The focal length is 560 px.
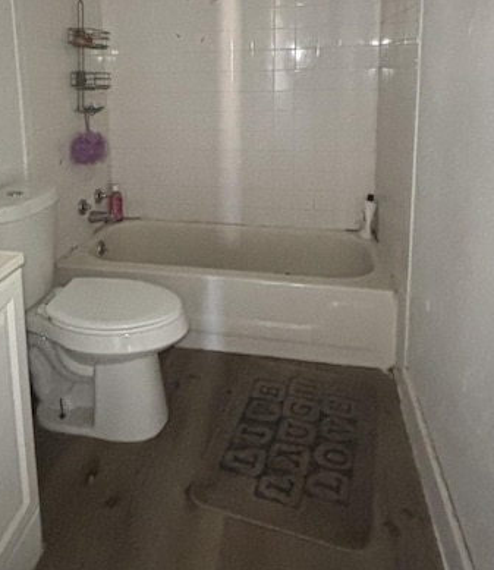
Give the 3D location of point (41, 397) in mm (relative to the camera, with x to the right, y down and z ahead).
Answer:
(-759, 406, 2060)

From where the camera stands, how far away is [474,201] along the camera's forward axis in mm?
1326

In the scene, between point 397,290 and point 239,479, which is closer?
point 239,479

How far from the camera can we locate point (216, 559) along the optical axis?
1549 millimetres

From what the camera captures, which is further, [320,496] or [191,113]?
[191,113]

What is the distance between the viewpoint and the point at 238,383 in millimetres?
2324

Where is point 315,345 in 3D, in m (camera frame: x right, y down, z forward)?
(0.28, 0.23, 2.47)

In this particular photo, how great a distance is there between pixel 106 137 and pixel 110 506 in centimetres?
199

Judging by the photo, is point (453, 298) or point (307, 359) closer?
point (453, 298)

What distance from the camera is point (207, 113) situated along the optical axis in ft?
9.56

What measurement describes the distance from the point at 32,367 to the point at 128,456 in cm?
47

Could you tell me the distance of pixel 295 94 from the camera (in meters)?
2.83

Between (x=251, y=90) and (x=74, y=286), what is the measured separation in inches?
59.5

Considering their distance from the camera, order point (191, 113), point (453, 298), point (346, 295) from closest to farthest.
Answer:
point (453, 298) → point (346, 295) → point (191, 113)

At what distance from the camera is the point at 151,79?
290cm

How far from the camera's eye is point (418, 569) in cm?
156

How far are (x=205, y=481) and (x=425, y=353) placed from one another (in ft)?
2.60

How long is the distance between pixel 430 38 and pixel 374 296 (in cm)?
101

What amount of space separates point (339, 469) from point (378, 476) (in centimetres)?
12

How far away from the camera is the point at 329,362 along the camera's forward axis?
8.16 ft

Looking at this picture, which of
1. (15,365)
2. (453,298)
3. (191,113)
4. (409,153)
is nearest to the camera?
(15,365)

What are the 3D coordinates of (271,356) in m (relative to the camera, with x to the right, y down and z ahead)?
(0.09, 0.29, 2.53)

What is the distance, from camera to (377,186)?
9.30ft
